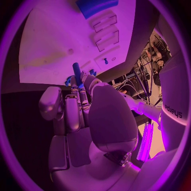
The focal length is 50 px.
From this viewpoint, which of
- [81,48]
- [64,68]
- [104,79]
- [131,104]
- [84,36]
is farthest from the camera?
[104,79]

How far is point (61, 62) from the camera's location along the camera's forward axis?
5.79 inches

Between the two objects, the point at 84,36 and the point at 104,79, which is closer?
the point at 84,36

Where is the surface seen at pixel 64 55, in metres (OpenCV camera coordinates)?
(-0.090, -0.097, 0.131)

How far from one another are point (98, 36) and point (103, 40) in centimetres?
1.7

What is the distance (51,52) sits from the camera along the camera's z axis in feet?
0.328

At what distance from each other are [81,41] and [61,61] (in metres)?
0.084

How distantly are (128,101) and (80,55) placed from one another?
35.9 centimetres

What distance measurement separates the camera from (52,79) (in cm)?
20.2

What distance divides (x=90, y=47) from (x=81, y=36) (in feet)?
0.155

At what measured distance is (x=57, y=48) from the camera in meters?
0.098

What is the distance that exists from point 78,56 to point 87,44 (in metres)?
0.049

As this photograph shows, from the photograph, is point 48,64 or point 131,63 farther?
point 131,63

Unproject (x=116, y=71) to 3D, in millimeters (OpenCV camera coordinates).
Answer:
(199, -169, 438)

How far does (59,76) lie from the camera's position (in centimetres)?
20.9

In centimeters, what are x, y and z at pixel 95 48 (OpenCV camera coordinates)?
(0.2, -12.5, 15.2)

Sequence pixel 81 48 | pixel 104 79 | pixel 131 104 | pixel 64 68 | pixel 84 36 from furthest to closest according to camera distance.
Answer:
pixel 104 79, pixel 131 104, pixel 64 68, pixel 81 48, pixel 84 36

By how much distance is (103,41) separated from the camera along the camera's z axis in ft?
0.385

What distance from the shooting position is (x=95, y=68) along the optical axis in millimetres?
274

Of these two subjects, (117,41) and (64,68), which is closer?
(117,41)

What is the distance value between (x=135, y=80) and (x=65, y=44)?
169.6 centimetres

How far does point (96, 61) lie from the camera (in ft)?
0.721

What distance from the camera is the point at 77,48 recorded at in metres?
0.130
